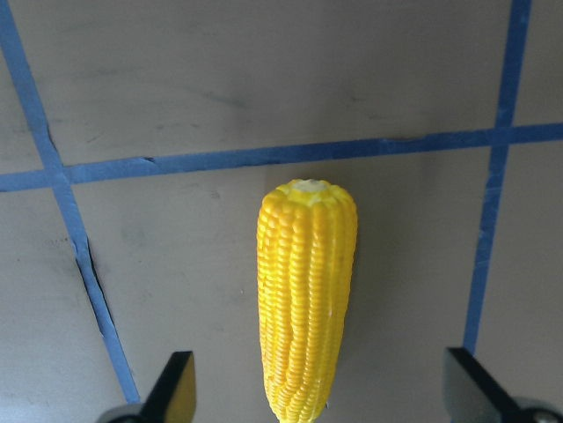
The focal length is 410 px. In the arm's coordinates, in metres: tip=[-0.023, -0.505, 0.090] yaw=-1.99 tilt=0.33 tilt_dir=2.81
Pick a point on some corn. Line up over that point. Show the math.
Corn: pixel (308, 219)
Spot straight below the gripper: (305, 286)
Offset right in the image ≈ 0.001 m
Offset up in the image ≈ 0.034 m
Image right, in the arm's axes = (cos(yaw), sin(yaw)) = (cos(-1.99), sin(-1.99)) = (-0.407, -0.913)
Image up, in the arm's axes = (-sin(yaw), cos(yaw)) = (0.913, -0.407)
Move = offset right × image right + offset up × image up = 0.001 × (-0.407, -0.913) + 0.034 × (0.913, -0.407) = (0.031, -0.015) m
New position = tip + move = (-0.023, -0.505) + (0.031, -0.015) = (0.008, -0.520) m
Distance to move = √(0.031² + (-0.015)²) = 0.034 m
Lined up to begin with (within 0.02 m)? 0.034 ≥ 0.02, so no
